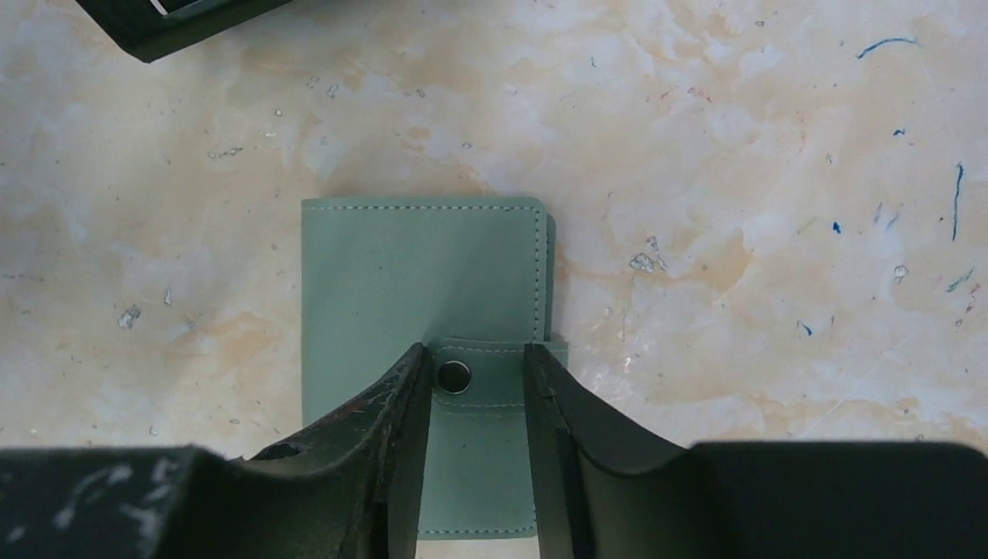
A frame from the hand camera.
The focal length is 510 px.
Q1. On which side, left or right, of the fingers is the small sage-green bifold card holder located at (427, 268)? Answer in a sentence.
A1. To grasp the small sage-green bifold card holder located at (427, 268), the jaws have to slide left.

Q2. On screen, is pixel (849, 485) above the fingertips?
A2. No.

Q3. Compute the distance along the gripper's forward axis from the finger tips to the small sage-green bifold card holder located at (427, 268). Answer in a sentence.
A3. Along the gripper's pointing direction, the small sage-green bifold card holder located at (427, 268) lies ahead of the fingertips by 0.018 m.

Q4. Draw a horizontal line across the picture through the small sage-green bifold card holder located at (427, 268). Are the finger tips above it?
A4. No.

